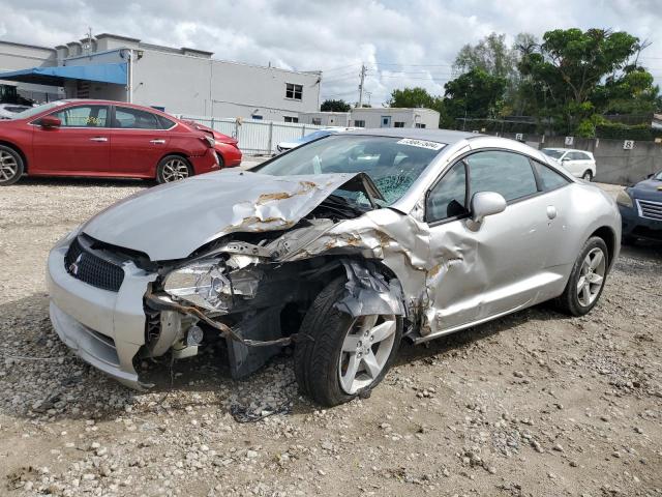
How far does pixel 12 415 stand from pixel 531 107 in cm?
4682

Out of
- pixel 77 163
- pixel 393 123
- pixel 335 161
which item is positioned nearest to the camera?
pixel 335 161

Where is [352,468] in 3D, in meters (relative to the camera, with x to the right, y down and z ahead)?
(0.10, 1.04, 2.63)

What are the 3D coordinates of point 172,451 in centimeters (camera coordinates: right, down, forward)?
(-75, 96, 262)

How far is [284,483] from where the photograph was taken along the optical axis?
2482mm

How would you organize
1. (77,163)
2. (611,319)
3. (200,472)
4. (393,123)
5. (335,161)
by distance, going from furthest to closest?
(393,123)
(77,163)
(611,319)
(335,161)
(200,472)

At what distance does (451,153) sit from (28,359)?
2934 millimetres

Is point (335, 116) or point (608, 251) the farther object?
point (335, 116)

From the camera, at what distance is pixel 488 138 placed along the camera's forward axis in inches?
162

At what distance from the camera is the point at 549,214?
4.22 metres

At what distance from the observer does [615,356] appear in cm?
418

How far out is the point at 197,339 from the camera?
281cm

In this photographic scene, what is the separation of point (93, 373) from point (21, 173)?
23.6 feet

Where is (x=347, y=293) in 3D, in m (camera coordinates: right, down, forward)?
(0.08, 0.24, 2.93)

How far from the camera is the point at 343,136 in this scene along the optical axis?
443 centimetres

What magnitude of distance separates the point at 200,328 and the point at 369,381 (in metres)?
1.03

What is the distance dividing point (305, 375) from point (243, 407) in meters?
0.40

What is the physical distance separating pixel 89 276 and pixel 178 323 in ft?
1.90

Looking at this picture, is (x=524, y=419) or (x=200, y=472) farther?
(x=524, y=419)

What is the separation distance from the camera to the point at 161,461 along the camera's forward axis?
255cm

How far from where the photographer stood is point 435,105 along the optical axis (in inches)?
2454

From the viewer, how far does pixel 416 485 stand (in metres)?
2.56
